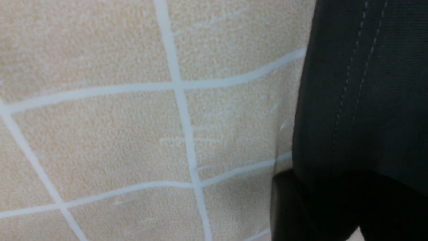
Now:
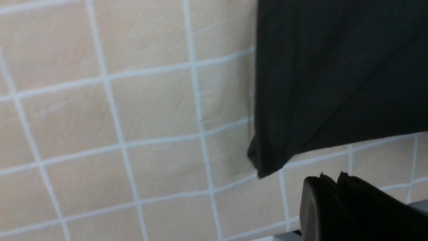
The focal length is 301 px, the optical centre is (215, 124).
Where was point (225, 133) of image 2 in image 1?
[234, 181]
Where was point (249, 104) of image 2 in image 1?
[277, 142]
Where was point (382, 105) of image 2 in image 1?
out of view
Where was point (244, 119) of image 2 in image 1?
[268, 161]
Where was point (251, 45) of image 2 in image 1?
[296, 49]
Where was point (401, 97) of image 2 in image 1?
out of view
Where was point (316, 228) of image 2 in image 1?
on the gripper
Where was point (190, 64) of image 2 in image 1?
[181, 82]
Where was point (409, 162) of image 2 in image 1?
out of view
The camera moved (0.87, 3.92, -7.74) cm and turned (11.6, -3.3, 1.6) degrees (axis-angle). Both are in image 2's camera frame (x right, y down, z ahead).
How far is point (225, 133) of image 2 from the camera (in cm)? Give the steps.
Match in image 1: (234, 181)
Lens distortion: small
Without the rotation = (234, 181) rotated by (-11.6, 3.3, -1.6) degrees = (256, 247)
Shift in y = 247 − 133 = 114 px
Pixels from centre = 247 − 124 = 123 px
Depth = (focal length × move down − pixels from centre × move ahead) / shift = (301 × 3.92 − 123 × (-7.74)) / 114 = (1179.92 − (-952.02)) / 114 = 2131.94 / 114 = 18.7 cm
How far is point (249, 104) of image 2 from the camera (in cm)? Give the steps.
Match in image 1: (277, 142)
Lens distortion: small
Without the rotation = (277, 142) rotated by (-11.6, 3.3, -1.6) degrees = (299, 203)
Shift in y = 203 − 104 = 99 px
Pixels from centre = 203 − 124 = 79 px
Depth = (focal length × move down − pixels from centre × move ahead) / shift = (301 × 3.92 − 79 × (-7.74)) / 99 = (1179.92 − (-611.46)) / 99 = 1791.38 / 99 = 18.1 cm
